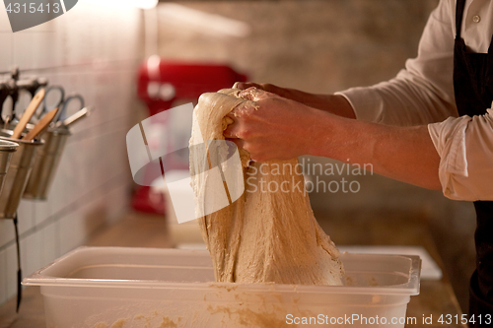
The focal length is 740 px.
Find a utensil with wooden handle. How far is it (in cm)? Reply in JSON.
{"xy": [28, 113], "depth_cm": 107.7}
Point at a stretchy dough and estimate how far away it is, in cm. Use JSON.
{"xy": [261, 215], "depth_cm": 101.7}
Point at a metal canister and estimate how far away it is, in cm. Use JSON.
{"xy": [46, 163], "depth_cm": 122.6}
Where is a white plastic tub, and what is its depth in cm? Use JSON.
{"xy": [206, 300], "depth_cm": 93.4}
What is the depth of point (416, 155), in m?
0.90
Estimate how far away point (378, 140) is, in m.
0.91
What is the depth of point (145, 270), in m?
1.12
